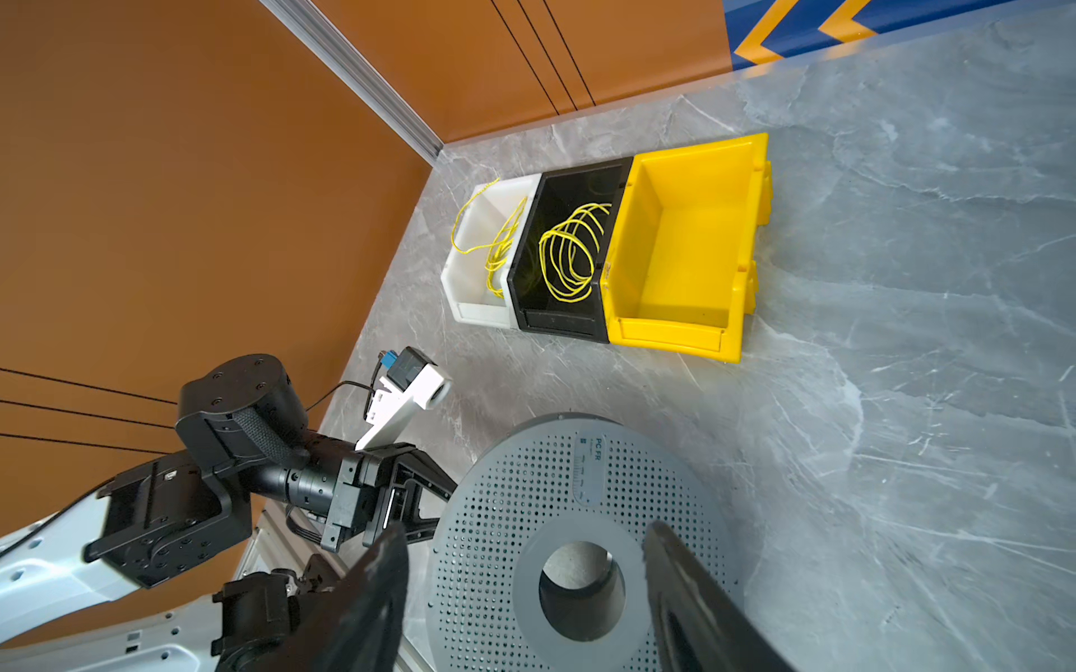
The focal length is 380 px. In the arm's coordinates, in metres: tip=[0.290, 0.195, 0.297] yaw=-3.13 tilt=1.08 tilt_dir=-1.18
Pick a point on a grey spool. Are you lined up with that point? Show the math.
Grey spool: pixel (577, 479)
Where the gripper would land, going straight down: (720, 539)
Gap right in the picture: about -0.054 m
Gap up in the picture: about 0.032 m
Picture right, in the arm's axes = (cos(yaw), sin(yaw)) = (cos(-3.13), sin(-3.13)) = (-1.000, -0.012)
Picture up, in the arm's axes = (-sin(yaw), cos(yaw)) = (0.012, -1.000)
Move = gap right * picture right + gap up * picture up = -0.054 * (-1.000, -0.012) + 0.032 * (0.012, -1.000) = (0.054, -0.031) m
New position = tip + move = (0.290, 0.195) + (0.054, -0.031) = (0.344, 0.164) m
Distance to move = sqrt(0.054^2 + (-0.031)^2) = 0.062 m
Lined up (within 0.02 m)? 0.062 >= 0.02, so no
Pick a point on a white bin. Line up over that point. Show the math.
White bin: pixel (476, 306)
Where the gripper would land, going straight down: (720, 539)
Gap right in the picture: about -0.234 m
Gap up in the picture: about 0.261 m
Picture right, in the arm's axes = (cos(yaw), sin(yaw)) = (cos(-3.13), sin(-3.13)) = (-1.000, -0.012)
Picture up, in the arm's axes = (-sin(yaw), cos(yaw)) = (0.012, -1.000)
Move = gap right * picture right + gap up * picture up = -0.234 * (-1.000, -0.012) + 0.261 * (0.012, -1.000) = (0.237, -0.258) m
New position = tip + move = (0.290, 0.195) + (0.237, -0.258) = (0.527, -0.063) m
Distance to move = sqrt(0.237^2 + (-0.258)^2) = 0.350 m
Lined up before the move (within 0.02 m)? 0.350 >= 0.02, so no
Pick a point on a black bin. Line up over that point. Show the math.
Black bin: pixel (569, 187)
Where the gripper would land, going straight down: (720, 539)
Gap right in the picture: about -0.078 m
Gap up in the picture: about 0.358 m
Picture right, in the arm's axes = (cos(yaw), sin(yaw)) = (cos(-3.13), sin(-3.13)) = (-1.000, -0.012)
Picture up, in the arm's axes = (-sin(yaw), cos(yaw)) = (0.012, -1.000)
Move = gap right * picture right + gap up * picture up = -0.078 * (-1.000, -0.012) + 0.358 * (0.012, -1.000) = (0.082, -0.357) m
New position = tip + move = (0.290, 0.195) + (0.082, -0.357) = (0.372, -0.162) m
Distance to move = sqrt(0.082^2 + (-0.357)^2) = 0.366 m
Lined up before the move (within 0.02 m)? 0.366 >= 0.02, so no
